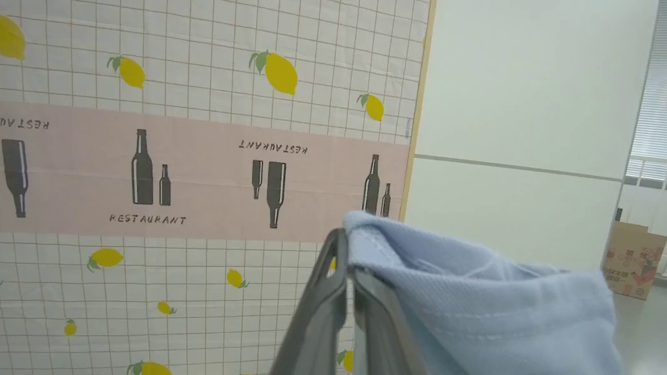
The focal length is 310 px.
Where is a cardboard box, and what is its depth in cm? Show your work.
Location: (636, 246)
Edges: (624, 294), (641, 225)
Size in pixels = sqrt((641 - 624)^2 + (294 - 225)^2) = 71 px
True size: about 54.6 cm
Distance = focal length * true size / size in pixels = 310 * 54.6 / 71 = 238.4 cm
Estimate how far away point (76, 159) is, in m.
0.702
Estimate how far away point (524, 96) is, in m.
1.208
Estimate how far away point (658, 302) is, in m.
2.231
